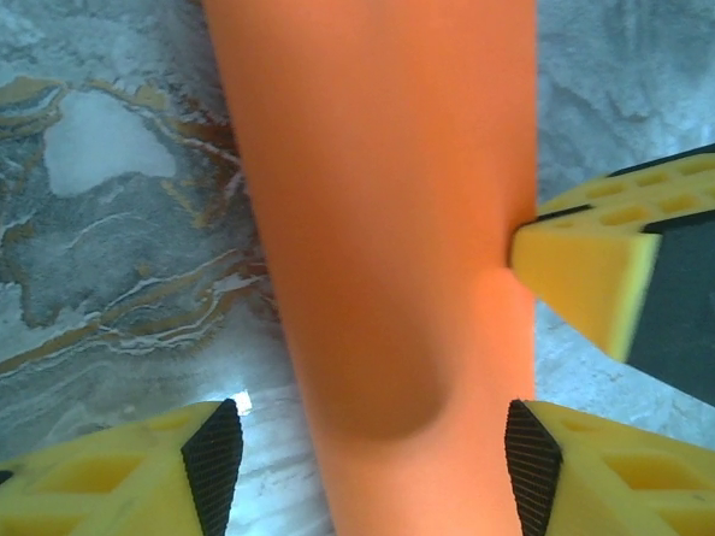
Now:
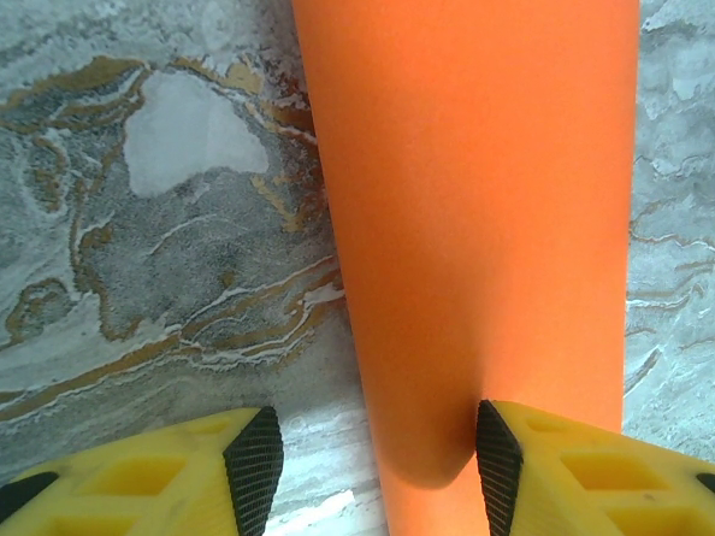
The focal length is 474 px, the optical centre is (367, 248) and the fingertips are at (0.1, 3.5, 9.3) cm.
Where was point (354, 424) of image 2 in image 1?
[267, 403]
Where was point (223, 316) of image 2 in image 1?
[139, 303]
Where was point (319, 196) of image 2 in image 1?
[222, 197]
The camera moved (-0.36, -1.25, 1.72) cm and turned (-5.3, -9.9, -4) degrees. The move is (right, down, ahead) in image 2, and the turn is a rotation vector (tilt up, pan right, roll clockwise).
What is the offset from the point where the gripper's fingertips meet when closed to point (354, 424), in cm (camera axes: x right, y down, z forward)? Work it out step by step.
Match in image 1: (267, 403)
Lens distortion: small
Corrected for the turn = (267, 403) rotated by (5.3, 9.9, 4) degrees = (343, 349)
Shift in y = 349 - 424 = -75 px
Pixels from centre = 349 - 248 = 101 px
Depth = (focal length * move down - pixels from centre * move ahead) / shift = (474 * (-1.25) - 101 * 1.72) / (-75) = (-592.5 - 173.72) / (-75) = -766.22 / (-75) = 10.2 cm
Right of the camera = (x - centre x) * depth / focal length = (354 - 367) * 10.2 / 474 = -0.3 cm
Down from the camera = (y - centre y) * depth / focal length = (424 - 248) * 10.2 / 474 = 3.8 cm
Offset = (right, down, depth) - fingertips = (-0.3, 3.8, 10.2) - (0.1, 3.5, 9.3) = (-0.4, 0.3, 0.9) cm
Between the fingers? maybe
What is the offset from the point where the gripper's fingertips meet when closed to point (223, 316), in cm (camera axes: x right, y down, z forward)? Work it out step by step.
Match in image 1: (139, 303)
Lens distortion: small
Corrected for the turn = (139, 303) rotated by (5.3, 9.9, 4) degrees = (232, 245)
Shift in y = 245 - 316 = -71 px
Pixels from centre = 245 - 248 = -3 px
Depth = (focal length * move down - pixels from centre * move ahead) / shift = (474 * (-1.25) - (-3) * 1.72) / (-71) = (-592.5 - (-5.16)) / (-71) = -587.34 / (-71) = 8.3 cm
Right of the camera = (x - centre x) * depth / focal length = (223 - 367) * 8.3 / 474 = -2.5 cm
Down from the camera = (y - centre y) * depth / focal length = (316 - 248) * 8.3 / 474 = 1.2 cm
Offset = (right, down, depth) - fingertips = (-2.5, 1.2, 8.3) - (0.1, 3.5, 9.3) = (-2.6, -2.3, -1.0) cm
Between the fingers? no
